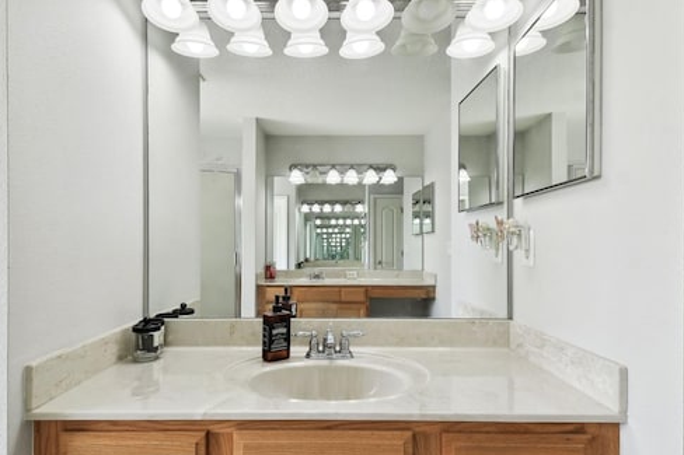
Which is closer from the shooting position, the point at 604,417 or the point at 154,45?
the point at 604,417

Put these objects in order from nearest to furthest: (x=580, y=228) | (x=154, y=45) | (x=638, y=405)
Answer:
(x=638, y=405) → (x=580, y=228) → (x=154, y=45)

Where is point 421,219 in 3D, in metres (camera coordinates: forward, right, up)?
(1.63, 0.31, 0.03)

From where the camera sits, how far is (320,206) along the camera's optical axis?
167cm

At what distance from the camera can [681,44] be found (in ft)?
2.59

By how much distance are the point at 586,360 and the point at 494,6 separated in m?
1.13

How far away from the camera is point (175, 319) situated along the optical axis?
1.48 meters

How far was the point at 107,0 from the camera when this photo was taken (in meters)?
1.26

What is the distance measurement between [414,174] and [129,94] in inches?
42.0

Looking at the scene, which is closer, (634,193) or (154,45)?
(634,193)

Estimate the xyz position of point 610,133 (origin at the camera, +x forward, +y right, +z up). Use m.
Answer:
(0.99, 0.62, 0.22)

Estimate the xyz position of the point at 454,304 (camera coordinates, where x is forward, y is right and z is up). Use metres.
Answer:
(1.55, 0.42, -0.29)

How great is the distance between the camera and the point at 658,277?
0.83 m

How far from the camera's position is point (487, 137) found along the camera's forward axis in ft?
5.15

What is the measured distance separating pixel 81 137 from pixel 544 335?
1.44 metres

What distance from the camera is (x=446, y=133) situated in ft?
5.39

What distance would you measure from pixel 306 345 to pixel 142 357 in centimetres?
55

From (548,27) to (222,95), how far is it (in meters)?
1.11

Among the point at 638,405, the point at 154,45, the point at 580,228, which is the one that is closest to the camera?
the point at 638,405

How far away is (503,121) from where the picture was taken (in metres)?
1.53

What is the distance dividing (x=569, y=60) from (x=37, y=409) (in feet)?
5.19

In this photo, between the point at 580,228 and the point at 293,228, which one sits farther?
the point at 293,228

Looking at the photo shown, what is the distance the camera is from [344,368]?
132 centimetres
